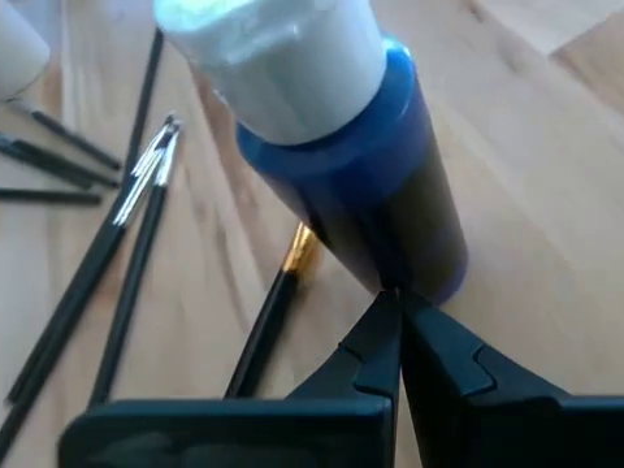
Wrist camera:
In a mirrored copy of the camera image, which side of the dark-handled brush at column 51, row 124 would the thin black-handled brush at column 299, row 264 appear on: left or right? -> Left.
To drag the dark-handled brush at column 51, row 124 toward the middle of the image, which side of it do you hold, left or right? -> Right.
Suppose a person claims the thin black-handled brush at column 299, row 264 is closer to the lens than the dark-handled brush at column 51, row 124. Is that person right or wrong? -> Right.
